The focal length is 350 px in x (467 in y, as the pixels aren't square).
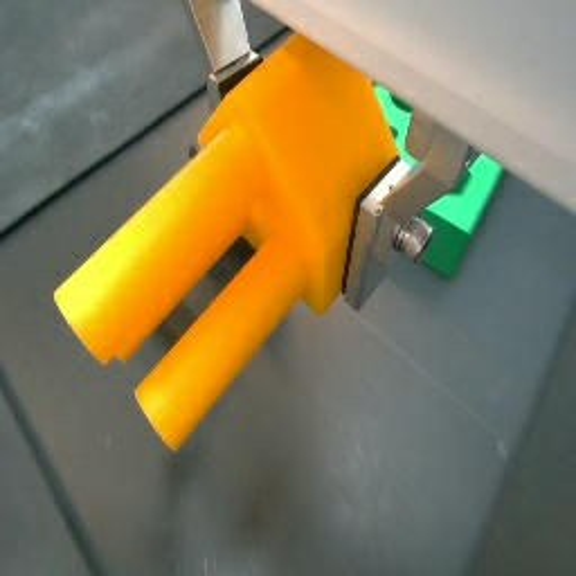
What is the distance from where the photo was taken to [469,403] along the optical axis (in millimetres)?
282

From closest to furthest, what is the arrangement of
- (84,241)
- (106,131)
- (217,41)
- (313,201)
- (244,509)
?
1. (313,201)
2. (217,41)
3. (244,509)
4. (84,241)
5. (106,131)

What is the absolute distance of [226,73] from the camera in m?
0.15

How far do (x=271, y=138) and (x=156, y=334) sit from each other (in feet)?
0.83

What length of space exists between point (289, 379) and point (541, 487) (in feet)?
0.60

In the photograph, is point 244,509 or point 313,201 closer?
point 313,201

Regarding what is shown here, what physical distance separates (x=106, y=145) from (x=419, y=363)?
1.374 ft

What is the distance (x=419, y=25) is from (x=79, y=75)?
0.50m

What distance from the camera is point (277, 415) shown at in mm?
286

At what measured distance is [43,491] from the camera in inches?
10.03

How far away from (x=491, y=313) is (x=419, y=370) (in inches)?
3.36

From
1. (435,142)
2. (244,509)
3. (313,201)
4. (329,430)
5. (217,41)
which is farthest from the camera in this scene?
(329,430)

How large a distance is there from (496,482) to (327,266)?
8.64 inches

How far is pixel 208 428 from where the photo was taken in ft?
0.93

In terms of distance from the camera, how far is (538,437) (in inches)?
9.95

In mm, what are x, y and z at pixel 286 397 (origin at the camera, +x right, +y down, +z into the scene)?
(4, 68, 293)

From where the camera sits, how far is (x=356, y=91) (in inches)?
4.95

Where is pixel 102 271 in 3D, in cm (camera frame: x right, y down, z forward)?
(-5.1, -0.4, 10.0)

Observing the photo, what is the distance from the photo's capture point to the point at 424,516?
0.25 m

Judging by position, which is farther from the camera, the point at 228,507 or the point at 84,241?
the point at 84,241

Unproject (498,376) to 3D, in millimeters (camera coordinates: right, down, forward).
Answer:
(181, 56, 291)

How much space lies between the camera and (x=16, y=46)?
16.23 inches

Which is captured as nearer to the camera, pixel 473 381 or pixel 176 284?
pixel 176 284
